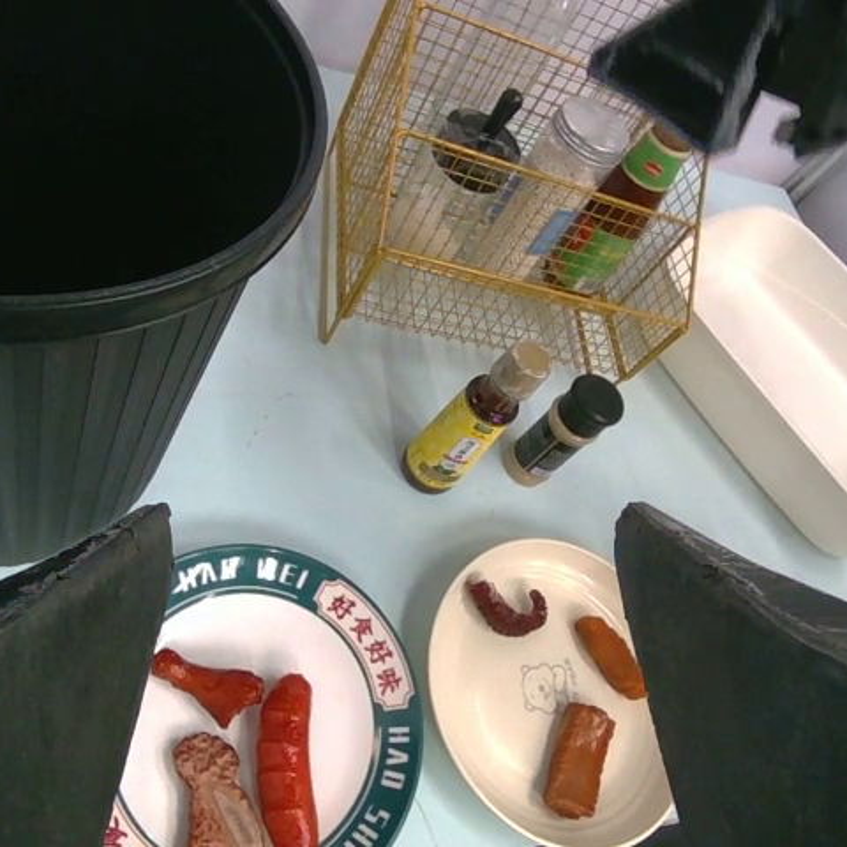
<question>Considering only horizontal position, should the black-lidded jar be moved right or left to be centred in the frame?
[A] left
[B] right</question>
<answer>[A] left</answer>
<question>Moving forward 0.19 m, would the gripper's fingertips stop short of the black-lidded jar?
[A] Yes
[B] No</question>
<answer>[A] Yes</answer>
<question>left or right: which way must the yellow-labelled bottle be moved to line up with the gripper?
[A] left
[B] right</question>
<answer>[A] left</answer>
